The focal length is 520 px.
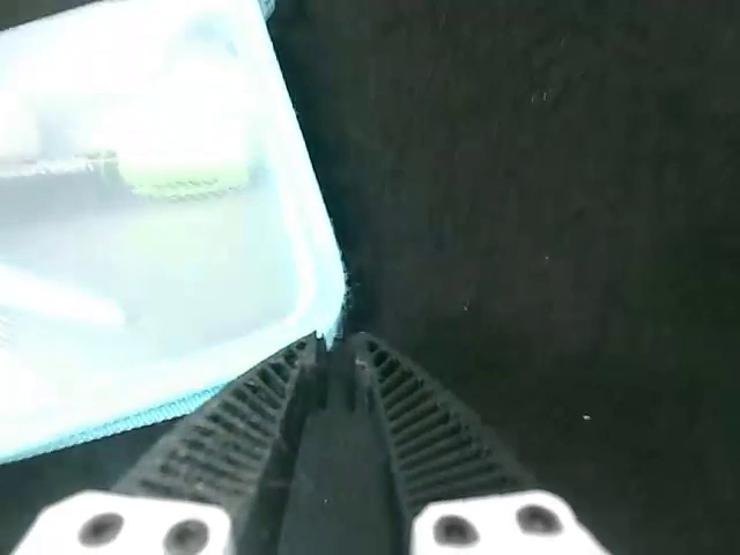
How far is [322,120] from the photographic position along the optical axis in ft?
0.596

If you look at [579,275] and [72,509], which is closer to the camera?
[72,509]

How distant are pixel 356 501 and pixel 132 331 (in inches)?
3.46

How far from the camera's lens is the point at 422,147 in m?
0.176

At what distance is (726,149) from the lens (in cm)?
16.8

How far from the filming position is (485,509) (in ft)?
0.258

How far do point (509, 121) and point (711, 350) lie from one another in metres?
0.094

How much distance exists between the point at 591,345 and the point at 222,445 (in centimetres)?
11.6

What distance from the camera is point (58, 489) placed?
165 mm

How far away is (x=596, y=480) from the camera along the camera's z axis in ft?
0.505

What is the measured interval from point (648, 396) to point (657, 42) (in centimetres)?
11.6

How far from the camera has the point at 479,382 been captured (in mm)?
161

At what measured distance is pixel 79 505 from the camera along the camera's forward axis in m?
0.078

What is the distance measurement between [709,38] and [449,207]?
0.104 meters

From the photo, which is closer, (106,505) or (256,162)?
(106,505)

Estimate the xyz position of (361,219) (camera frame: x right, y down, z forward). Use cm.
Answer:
(-0.1, -1.8, 17.3)

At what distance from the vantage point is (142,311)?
169mm

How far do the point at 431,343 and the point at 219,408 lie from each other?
0.080 m

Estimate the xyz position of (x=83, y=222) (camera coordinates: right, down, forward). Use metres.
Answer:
(-0.093, -0.017, 0.175)

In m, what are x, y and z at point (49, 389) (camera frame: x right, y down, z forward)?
(-0.099, 0.036, 0.166)
